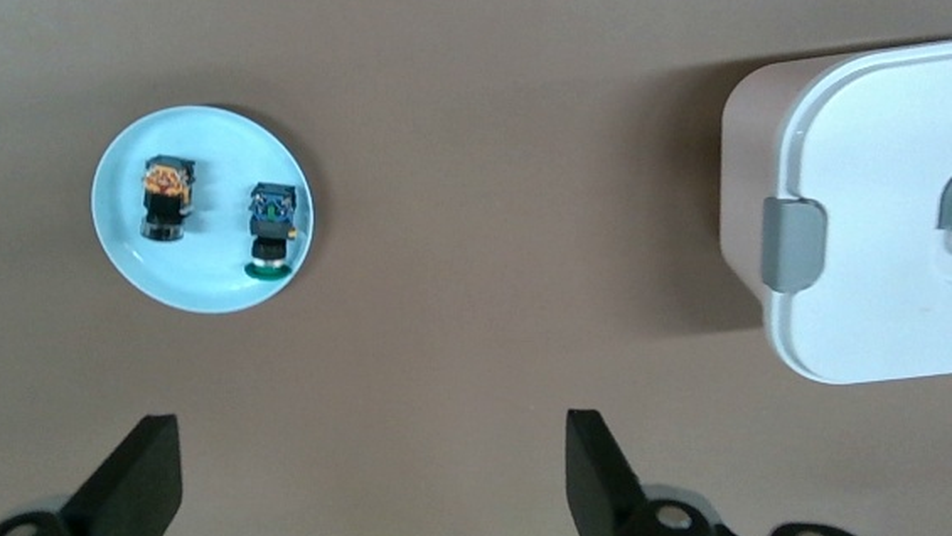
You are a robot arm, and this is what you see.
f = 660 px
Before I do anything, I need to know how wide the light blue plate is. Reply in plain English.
roughly 0.185 m
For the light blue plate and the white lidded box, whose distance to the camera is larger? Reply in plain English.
The light blue plate is more distant.
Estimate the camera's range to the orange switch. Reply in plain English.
Depth: 0.527 m.
